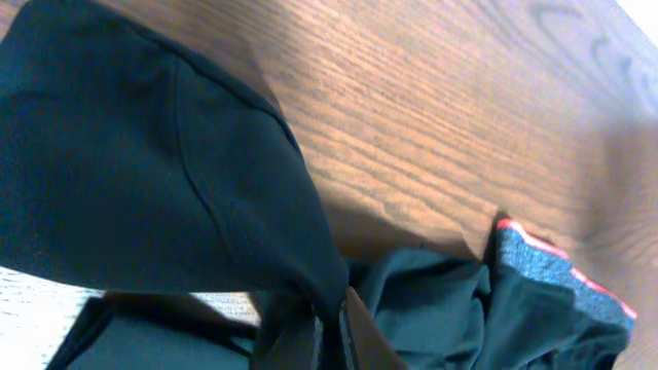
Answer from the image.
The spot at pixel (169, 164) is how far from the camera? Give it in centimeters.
17.8 centimeters
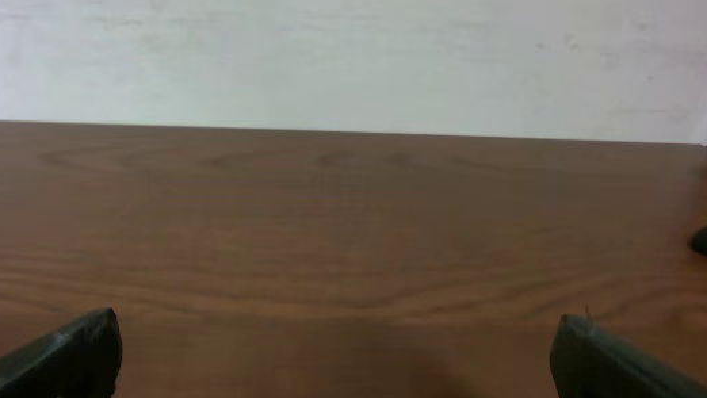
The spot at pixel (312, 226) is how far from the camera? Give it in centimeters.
41.9 centimeters
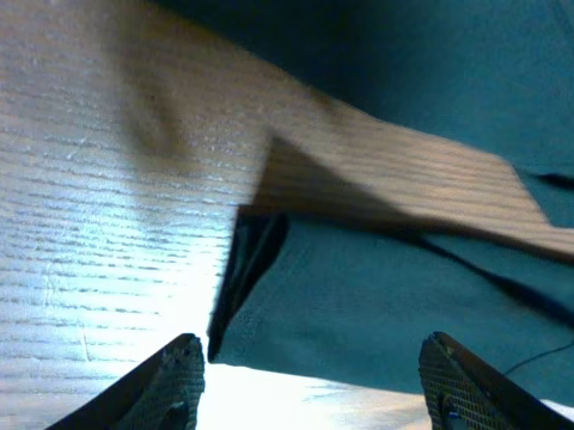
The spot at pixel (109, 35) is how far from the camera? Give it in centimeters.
12.4 centimeters
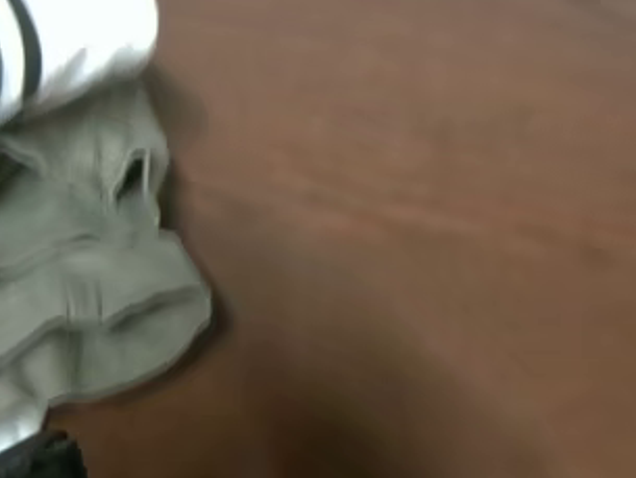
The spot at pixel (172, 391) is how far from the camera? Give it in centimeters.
25.0 centimeters
